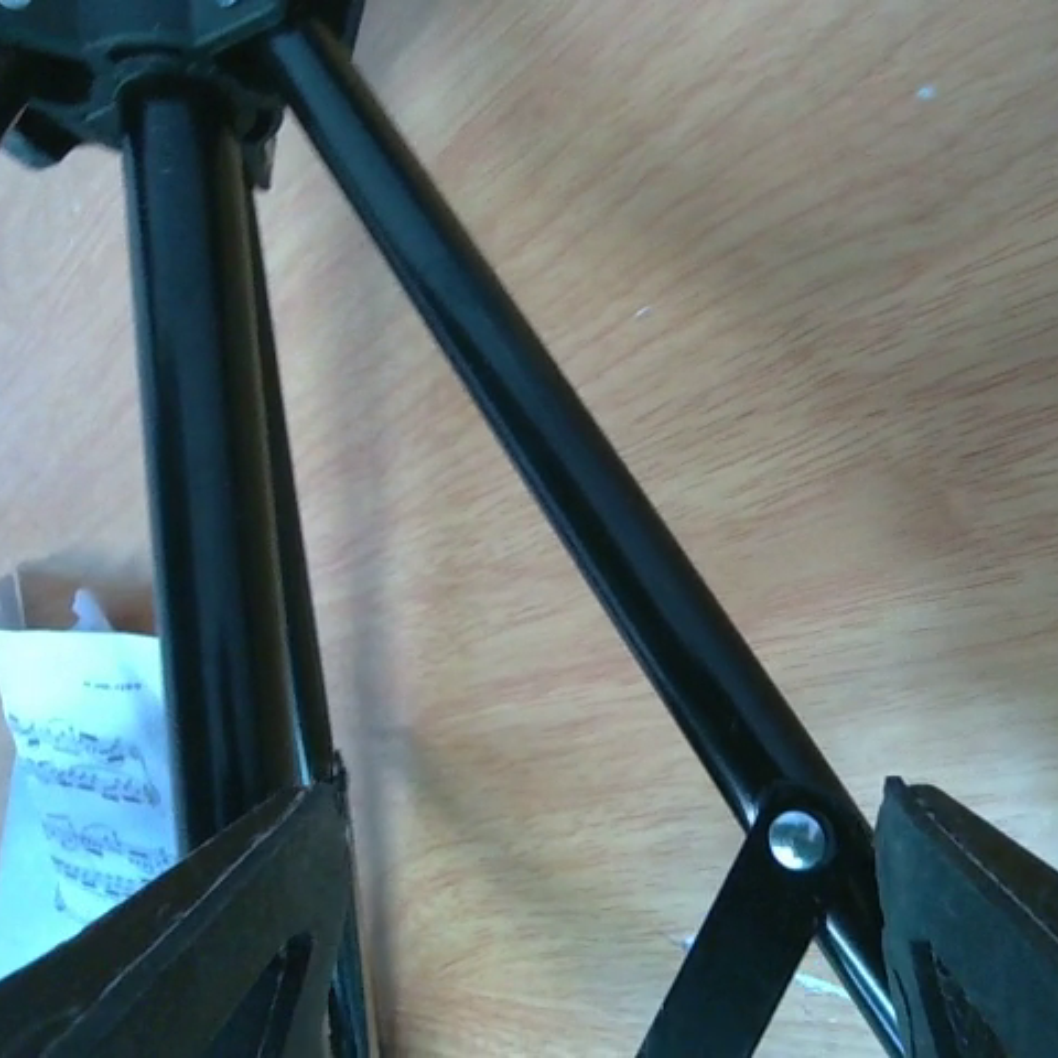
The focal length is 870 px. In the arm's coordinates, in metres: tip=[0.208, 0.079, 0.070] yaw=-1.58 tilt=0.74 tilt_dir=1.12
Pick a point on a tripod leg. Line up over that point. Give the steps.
Tripod leg: at (192, 254)
Spot straight below the gripper: (852, 683)
Error right in the picture ≈ -0.068 m
Error up in the picture ≈ 0.066 m
Picture right, in the arm's axes = (cos(yaw), sin(yaw)) = (cos(-1.58), sin(-1.58)) = (-0.009, -1.000)
Picture up, in the arm's axes = (-sin(yaw), cos(yaw)) = (1.000, -0.009)
Move = error right · picture right + error up · picture up = -0.068 · (-0.009, -1.000) + 0.066 · (1.000, -0.009) = (0.067, 0.067) m
Goal = tip + move = (0.208, 0.079) + (0.067, 0.067) = (0.275, 0.146) m
Length of the move = √(0.067² + 0.067²) = 0.095 m
Already lined up (within 0.02 m)? 0.095 ≥ 0.02, so no
